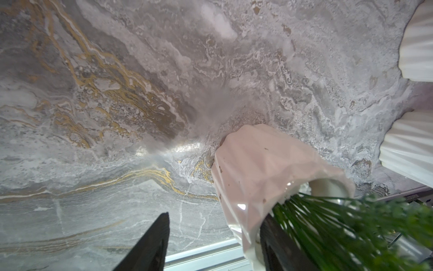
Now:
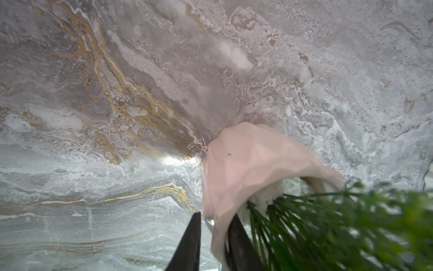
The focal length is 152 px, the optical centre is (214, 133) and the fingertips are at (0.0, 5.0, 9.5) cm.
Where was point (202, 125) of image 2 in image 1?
[185, 101]
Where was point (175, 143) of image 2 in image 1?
[155, 121]
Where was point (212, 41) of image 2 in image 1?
[192, 4]
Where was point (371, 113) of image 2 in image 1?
[344, 89]
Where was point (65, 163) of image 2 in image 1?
[18, 149]
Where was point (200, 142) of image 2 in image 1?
[182, 119]
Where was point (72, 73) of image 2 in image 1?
[13, 32]
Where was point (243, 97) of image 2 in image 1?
[227, 70]
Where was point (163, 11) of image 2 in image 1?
out of view
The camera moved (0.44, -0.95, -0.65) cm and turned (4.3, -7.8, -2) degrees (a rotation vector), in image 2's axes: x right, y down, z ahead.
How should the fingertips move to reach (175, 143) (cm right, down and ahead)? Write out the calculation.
Same point in image 1: (155, 121)
Lens distortion: small, but non-square pixels can throw off triangulation
Depth ≈ 14.2 cm
Right of the camera = (x − centre x) × depth / focal length = (175 − 214) × 14.2 / 152 = -3.6 cm
Down from the camera = (y − centre y) × depth / focal length = (143 − 133) × 14.2 / 152 = 0.9 cm
From the fingertips = (right, down, depth) − fingertips = (-3.6, 0.9, 14.2) − (0.0, 5.0, 9.5) = (-3.6, -4.1, 4.7) cm
Would closing now pinch that exact spot? no
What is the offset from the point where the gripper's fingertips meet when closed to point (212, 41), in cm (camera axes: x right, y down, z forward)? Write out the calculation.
Same point in image 1: (192, 4)
Lens distortion: small
Without the rotation = (192, 4) rotated by (-4.3, 7.8, 2) degrees = (218, 23)
Disparity in y = 23 − 41 = -18 px
Pixels from centre = 23 − 133 = -110 px
Depth = (focal length × move down − pixels from centre × move ahead) / disparity = (152 × (-0.95) − (-110) × (-0.65)) / (-18) = (-144.4 − 71.5) / (-18) = -215.9 / (-18) = 12.0 cm
Right of the camera ≈ -0.2 cm
Down from the camera ≈ -6.7 cm
From the fingertips = (right, down, depth) − fingertips = (-0.2, -6.7, 12.0) − (0.0, 5.0, 9.5) = (-0.2, -11.7, 2.5) cm
Would closing now pinch that exact spot? no
